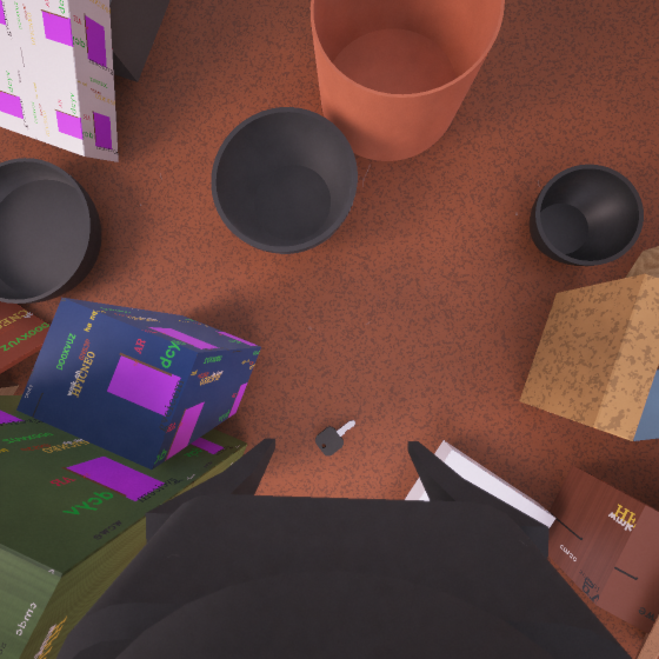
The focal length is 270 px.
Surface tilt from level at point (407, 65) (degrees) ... 0
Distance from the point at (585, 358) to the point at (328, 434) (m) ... 0.198
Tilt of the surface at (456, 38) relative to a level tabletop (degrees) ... 88
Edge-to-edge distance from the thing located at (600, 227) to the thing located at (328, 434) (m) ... 0.209
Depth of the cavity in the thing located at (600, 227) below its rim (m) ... 0.027
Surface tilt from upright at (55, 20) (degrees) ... 62
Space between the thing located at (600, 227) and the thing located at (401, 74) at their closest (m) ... 0.093
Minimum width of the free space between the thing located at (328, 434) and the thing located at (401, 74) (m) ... 0.237
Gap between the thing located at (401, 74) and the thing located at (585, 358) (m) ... 0.170
